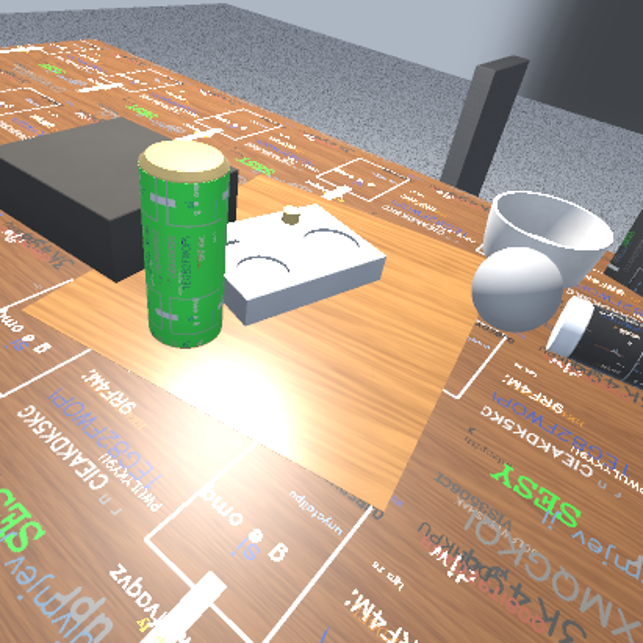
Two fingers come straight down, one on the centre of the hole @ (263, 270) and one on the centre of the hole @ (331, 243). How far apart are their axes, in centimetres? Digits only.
7.9

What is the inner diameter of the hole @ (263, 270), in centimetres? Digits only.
4.3

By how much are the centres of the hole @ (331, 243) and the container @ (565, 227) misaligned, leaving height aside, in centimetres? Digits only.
22.7

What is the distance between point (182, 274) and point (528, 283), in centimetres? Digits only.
25.4

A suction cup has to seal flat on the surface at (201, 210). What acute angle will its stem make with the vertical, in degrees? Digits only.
90

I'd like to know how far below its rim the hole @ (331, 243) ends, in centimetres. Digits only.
0.3

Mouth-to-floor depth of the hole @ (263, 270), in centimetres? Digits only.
0.3

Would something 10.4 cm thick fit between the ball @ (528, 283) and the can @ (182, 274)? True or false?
True

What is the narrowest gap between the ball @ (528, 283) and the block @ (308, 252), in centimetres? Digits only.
7.6

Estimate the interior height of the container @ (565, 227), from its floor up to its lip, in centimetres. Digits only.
4.4

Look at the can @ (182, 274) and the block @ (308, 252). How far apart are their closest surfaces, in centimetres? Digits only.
1.3

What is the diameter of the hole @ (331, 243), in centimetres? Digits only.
5.2

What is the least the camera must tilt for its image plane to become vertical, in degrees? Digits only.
39

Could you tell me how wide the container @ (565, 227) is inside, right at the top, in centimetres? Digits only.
10.9

